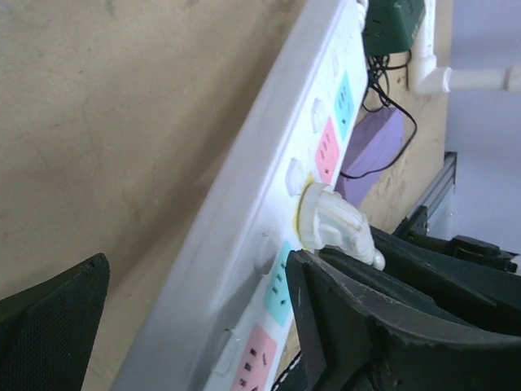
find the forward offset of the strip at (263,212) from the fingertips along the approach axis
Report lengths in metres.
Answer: 0.011 metres
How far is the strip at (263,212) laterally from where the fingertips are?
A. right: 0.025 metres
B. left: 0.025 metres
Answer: A.
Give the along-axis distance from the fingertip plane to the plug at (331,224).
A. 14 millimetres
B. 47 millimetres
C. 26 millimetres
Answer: C.
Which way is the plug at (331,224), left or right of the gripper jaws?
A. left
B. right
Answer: B.
